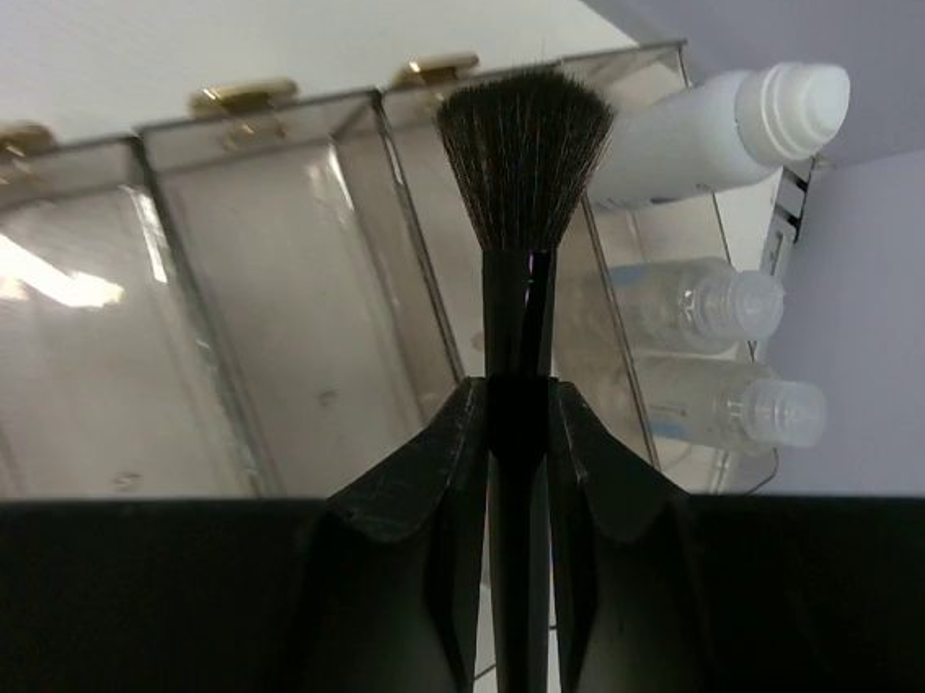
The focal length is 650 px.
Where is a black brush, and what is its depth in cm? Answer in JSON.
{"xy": [524, 137], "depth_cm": 12.7}
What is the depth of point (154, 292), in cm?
24.7
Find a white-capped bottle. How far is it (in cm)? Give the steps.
Location: (723, 134)
Endpoints: (707, 80), (730, 187)
Span in the image = √((730 − 707)² + (187 − 80)²) = 109 px
Actual span ≈ 4.0 cm
Depth = focal length × actual span ÷ span in the image = 650 × 4.0 ÷ 109 = 23.9 cm
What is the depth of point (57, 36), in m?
0.234
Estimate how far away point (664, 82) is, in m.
0.374
